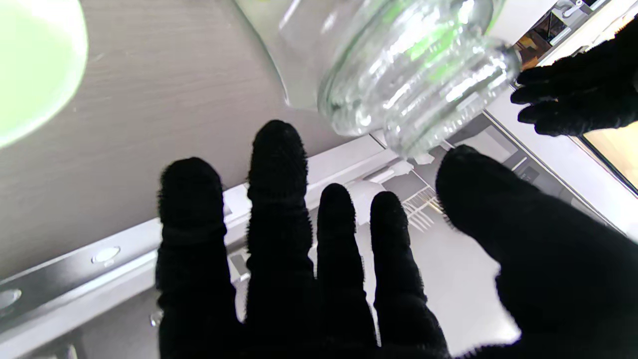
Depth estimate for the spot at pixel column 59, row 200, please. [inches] Close to 10.6 inches.
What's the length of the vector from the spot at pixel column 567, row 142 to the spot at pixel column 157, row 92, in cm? The distance is about 127.6 centimetres.
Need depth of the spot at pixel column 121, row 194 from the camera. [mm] I'd say 317 millimetres.
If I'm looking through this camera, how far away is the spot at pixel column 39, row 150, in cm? It's about 21.4 centimetres away.
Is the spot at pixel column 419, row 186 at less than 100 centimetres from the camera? Yes
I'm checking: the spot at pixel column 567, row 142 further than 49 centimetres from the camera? Yes
